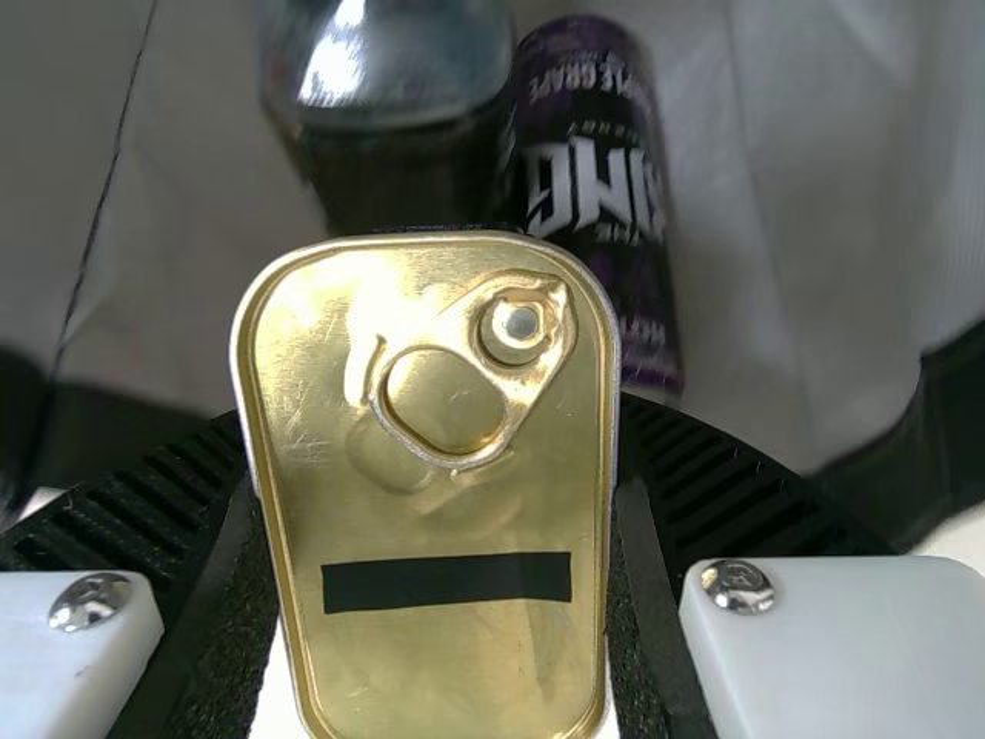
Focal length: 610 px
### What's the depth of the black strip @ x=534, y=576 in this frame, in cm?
In camera coordinates, the black strip @ x=534, y=576 has a depth of 9.2 cm.

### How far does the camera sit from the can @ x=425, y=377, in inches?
From where the picture was taken, the can @ x=425, y=377 is about 3.3 in away.

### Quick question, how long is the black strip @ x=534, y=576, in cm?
The maximum extent of the black strip @ x=534, y=576 is roughly 3.7 cm.

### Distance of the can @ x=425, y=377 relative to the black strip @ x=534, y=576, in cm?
The can @ x=425, y=377 lies at a distance from the black strip @ x=534, y=576 of about 3.5 cm.

